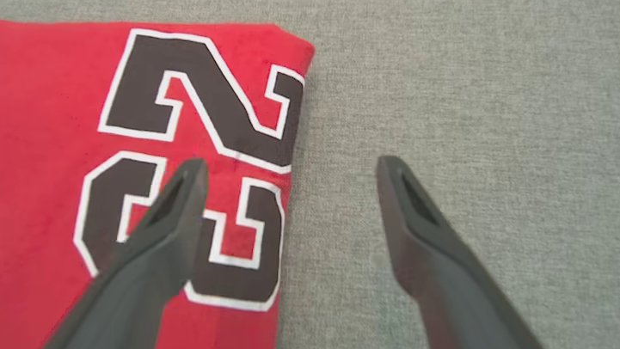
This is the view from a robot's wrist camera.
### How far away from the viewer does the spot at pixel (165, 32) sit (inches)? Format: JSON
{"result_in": 6.3}

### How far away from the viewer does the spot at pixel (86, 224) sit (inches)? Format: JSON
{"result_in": 5.9}

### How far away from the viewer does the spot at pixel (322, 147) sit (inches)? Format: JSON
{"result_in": 7.2}

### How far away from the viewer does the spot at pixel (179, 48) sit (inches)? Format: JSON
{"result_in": 6.3}

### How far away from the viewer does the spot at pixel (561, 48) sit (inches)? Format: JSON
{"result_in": 7.6}

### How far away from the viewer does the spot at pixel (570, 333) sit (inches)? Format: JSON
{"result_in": 6.4}

